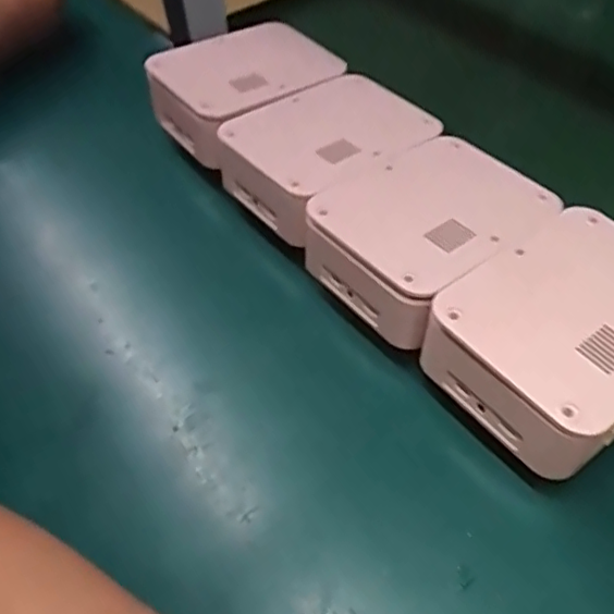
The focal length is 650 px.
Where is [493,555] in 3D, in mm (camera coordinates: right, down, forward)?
(88, 117, 308)

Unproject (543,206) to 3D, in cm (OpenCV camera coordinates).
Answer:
(13.5, -5.7, 37.1)

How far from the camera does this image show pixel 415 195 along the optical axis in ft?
1.243

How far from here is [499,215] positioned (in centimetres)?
36.7

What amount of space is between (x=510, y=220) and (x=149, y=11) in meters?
0.709

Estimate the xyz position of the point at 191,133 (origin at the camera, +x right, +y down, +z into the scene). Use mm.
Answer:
(-82, -124, 464)

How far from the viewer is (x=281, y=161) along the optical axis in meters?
0.399

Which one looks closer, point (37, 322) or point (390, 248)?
point (390, 248)

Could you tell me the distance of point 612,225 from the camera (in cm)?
35.9

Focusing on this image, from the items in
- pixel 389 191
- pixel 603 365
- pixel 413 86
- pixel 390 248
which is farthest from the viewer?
pixel 413 86

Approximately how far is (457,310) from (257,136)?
0.188 m

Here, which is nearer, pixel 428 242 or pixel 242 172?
pixel 428 242

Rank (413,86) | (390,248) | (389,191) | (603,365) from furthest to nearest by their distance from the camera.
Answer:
(413,86), (389,191), (390,248), (603,365)

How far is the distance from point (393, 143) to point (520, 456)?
20.8cm

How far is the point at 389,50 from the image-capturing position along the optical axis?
2.371 ft

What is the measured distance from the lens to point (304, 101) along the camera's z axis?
1.475 ft

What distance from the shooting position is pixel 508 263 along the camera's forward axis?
0.338m

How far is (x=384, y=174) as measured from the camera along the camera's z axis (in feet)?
1.282

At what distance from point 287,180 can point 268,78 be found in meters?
0.108

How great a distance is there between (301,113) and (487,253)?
17.0 centimetres

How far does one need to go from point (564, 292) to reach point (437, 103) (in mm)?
507

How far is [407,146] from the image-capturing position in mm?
410

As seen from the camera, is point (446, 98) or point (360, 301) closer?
point (360, 301)
